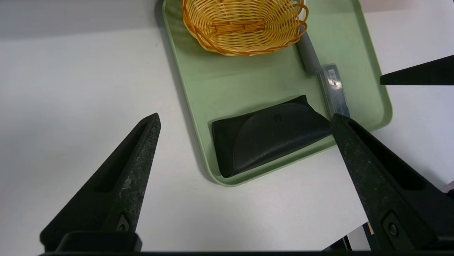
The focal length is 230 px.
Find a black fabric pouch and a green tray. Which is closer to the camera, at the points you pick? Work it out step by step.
Black fabric pouch: at (259, 136), depth: about 28.4 cm
Green tray: at (235, 85), depth: about 32.2 cm
Compare the depths: 28.4 < 32.2
Answer: black fabric pouch
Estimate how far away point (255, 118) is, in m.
0.292
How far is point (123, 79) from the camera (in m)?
0.272
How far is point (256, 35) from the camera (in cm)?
32.9
